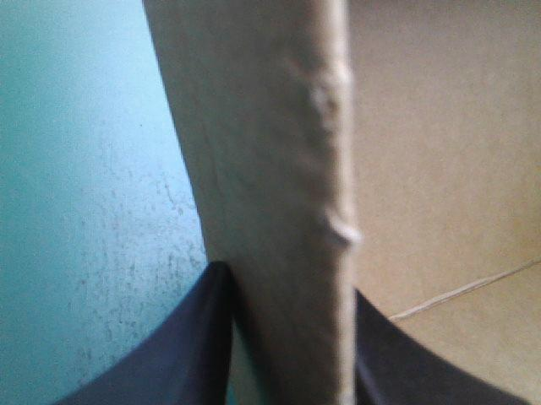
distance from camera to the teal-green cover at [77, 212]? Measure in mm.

About 376 mm from the camera.

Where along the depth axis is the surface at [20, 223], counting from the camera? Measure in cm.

It's about 36.0 cm away.

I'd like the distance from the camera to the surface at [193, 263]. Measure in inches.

It's 15.0 in away.

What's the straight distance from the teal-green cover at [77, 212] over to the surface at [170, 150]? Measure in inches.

approx 4.1 in

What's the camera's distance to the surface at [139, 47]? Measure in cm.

The camera is 47.1 cm from the surface at [139, 47].

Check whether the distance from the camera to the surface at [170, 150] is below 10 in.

Nope.

